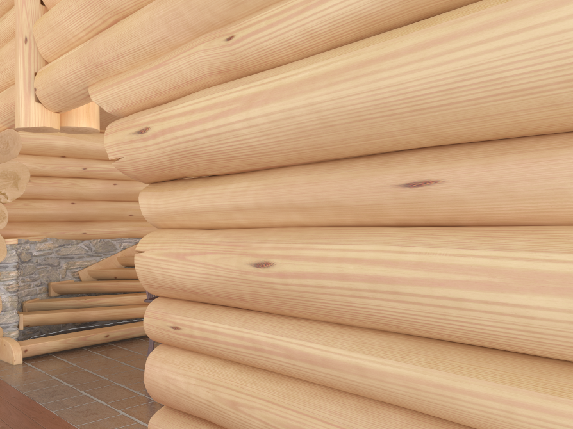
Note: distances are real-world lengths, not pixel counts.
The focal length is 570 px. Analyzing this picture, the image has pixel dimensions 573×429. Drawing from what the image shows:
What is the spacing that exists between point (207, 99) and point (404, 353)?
1.76 m

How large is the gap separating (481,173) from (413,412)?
1002mm

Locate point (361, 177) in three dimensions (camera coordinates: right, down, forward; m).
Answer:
(0.33, -0.16, 2.48)

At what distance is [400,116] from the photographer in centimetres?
219

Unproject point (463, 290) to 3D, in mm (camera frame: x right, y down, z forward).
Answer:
(613, 263, 1955)

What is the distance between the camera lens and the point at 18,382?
6.13 m

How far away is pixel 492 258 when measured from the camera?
1917 mm

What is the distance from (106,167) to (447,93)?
8.29m

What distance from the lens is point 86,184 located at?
929 centimetres

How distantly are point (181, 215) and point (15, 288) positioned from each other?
16.0 feet

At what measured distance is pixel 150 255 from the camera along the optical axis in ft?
12.0

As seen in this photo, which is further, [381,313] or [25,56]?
[25,56]

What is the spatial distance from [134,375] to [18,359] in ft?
5.52

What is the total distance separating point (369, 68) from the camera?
2251mm

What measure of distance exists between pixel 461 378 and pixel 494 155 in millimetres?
809

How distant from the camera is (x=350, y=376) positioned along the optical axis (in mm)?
2403

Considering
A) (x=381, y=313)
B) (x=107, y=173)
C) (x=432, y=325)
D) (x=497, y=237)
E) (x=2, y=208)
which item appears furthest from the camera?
(x=107, y=173)

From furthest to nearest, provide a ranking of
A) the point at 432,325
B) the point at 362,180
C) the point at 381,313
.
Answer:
1. the point at 362,180
2. the point at 381,313
3. the point at 432,325

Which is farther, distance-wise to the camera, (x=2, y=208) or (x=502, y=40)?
(x=2, y=208)

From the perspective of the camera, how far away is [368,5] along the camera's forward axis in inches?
93.4

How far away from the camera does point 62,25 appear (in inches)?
193

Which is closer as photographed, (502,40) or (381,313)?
(502,40)

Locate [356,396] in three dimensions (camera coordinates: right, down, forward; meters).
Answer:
(0.31, 0.81, 2.51)
